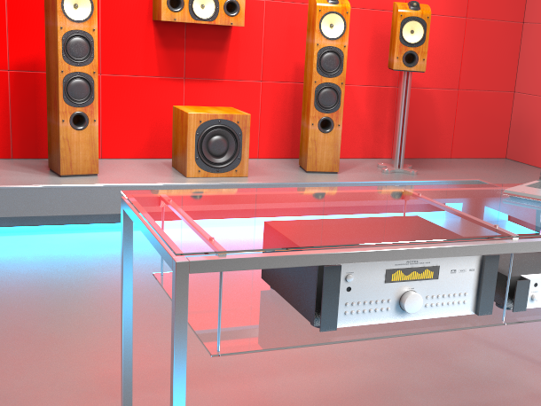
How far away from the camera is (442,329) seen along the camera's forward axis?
1.70 m

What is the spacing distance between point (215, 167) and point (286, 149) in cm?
67

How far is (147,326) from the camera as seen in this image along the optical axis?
2.92m

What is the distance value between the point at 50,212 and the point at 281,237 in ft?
8.91

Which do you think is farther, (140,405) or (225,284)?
(140,405)

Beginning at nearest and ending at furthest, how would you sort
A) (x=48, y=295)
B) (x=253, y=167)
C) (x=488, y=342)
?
(x=488, y=342)
(x=48, y=295)
(x=253, y=167)

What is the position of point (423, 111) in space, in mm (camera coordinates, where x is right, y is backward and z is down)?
(1089, -5572, -654)

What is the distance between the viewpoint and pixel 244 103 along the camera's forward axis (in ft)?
16.8

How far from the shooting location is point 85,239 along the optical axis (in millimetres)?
4025

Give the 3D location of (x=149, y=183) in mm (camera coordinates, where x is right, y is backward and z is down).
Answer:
(-631, -4206, -98)

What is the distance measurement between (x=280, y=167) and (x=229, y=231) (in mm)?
3374

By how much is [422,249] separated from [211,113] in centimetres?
293

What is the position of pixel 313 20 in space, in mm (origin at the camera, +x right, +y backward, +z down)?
(256, -4670, -1066)

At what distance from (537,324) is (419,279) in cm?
166

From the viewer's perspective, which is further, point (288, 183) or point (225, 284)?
point (288, 183)

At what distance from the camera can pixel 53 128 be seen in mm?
4295

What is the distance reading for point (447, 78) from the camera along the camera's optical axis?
5.58 metres

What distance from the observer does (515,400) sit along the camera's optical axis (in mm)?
2428

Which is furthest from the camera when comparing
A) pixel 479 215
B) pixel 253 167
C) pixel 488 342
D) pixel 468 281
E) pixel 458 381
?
pixel 253 167

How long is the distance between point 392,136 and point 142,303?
2875 millimetres

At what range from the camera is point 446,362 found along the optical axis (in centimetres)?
270

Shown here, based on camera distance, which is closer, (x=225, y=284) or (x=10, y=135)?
(x=225, y=284)

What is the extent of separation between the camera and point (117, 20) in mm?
4734
